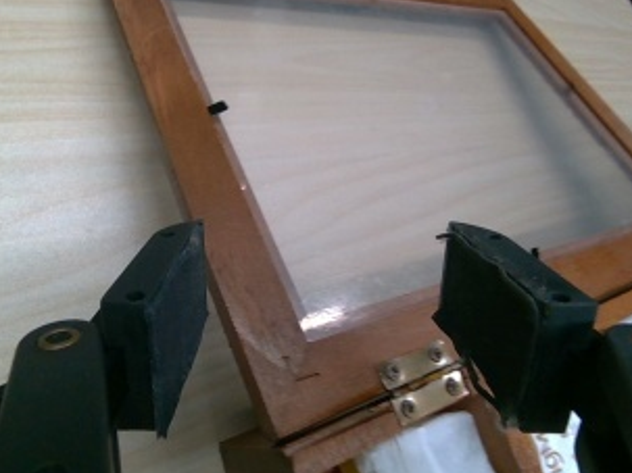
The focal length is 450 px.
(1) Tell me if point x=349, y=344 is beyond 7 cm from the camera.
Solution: Yep.
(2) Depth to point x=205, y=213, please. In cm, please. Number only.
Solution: 12.1
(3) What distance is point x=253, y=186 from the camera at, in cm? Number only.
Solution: 17.6
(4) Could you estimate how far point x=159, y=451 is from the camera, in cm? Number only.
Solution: 12.8
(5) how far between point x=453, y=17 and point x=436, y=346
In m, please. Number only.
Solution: 0.229
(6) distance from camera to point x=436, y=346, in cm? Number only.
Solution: 12.7
